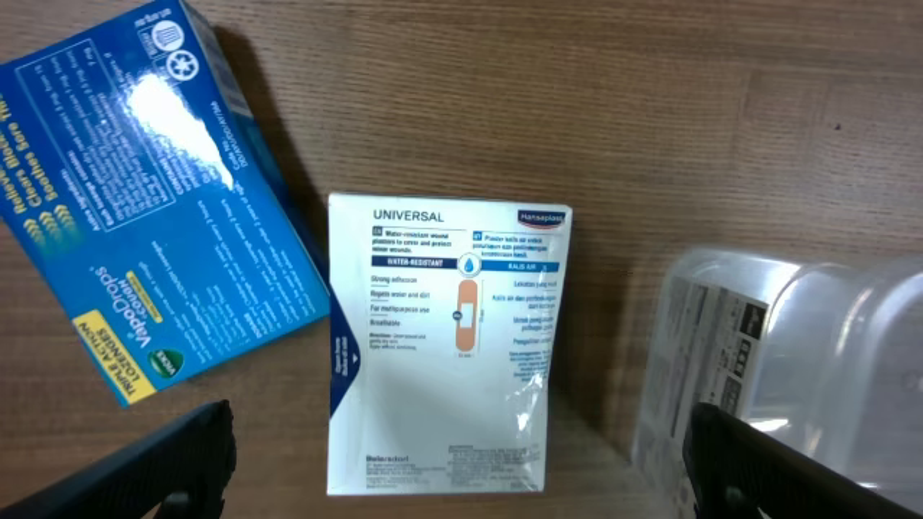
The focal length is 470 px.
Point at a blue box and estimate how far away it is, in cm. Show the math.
Location: (142, 211)
Edge pixels: (67, 41), (220, 363)
Size in pixels = √((220 − 67)² + (363 − 41)²) = 357 px
Real size ≈ 11.1 cm
Depth = focal length × real size / size in pixels = 470 × 11.1 / 357 = 14.6 cm
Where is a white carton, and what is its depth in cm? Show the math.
Location: (447, 265)
Edge pixels: (333, 343), (552, 345)
Size in pixels = √((552 − 333)² + (345 − 343)²) = 219 px
Real size ≈ 7.4 cm
Depth = focal length × real size / size in pixels = 470 × 7.4 / 219 = 15.9 cm
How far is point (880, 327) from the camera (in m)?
0.173
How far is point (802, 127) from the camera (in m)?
0.201
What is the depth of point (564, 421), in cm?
21.1
